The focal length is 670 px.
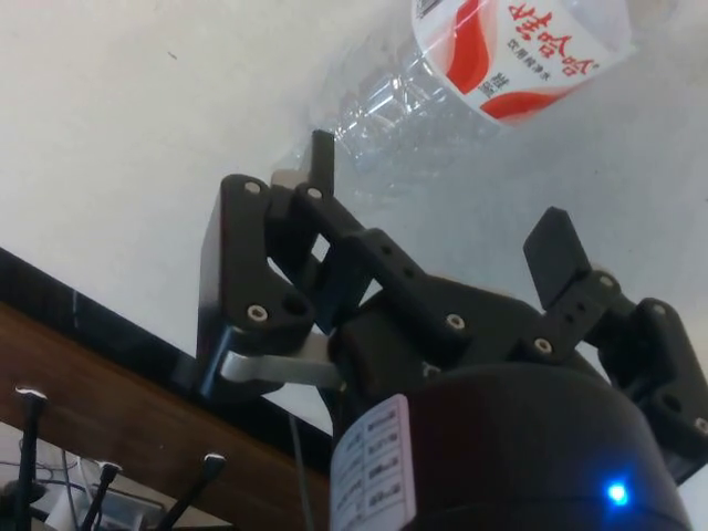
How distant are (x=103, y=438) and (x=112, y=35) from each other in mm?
786

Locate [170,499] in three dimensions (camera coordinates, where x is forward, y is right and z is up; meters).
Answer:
(1.301, -0.355, -0.426)

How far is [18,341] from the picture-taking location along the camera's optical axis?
0.757m

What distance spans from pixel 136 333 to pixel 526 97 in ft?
1.941

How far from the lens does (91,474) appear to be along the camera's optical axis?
119.4 centimetres

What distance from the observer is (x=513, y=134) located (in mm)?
334

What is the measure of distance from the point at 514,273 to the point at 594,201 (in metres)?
0.079

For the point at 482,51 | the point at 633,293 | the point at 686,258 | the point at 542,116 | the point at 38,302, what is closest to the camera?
the point at 482,51

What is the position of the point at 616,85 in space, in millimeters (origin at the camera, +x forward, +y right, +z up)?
(301, 116, 85)

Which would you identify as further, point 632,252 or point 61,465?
point 61,465

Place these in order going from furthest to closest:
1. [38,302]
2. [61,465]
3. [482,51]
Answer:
[61,465] → [38,302] → [482,51]

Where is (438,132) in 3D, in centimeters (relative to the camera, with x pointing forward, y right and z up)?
(26.7, 3.3, 5.8)

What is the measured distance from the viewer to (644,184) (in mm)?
344

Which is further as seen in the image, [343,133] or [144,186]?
[144,186]

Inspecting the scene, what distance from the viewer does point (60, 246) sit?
507 mm

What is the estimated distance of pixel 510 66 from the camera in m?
0.232

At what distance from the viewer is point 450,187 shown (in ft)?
1.225

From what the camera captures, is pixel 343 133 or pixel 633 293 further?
pixel 633 293

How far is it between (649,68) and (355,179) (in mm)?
157

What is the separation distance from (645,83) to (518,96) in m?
0.090

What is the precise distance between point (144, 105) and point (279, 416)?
581mm

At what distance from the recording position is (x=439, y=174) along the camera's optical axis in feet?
1.202

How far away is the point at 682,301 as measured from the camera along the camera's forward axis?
412 millimetres
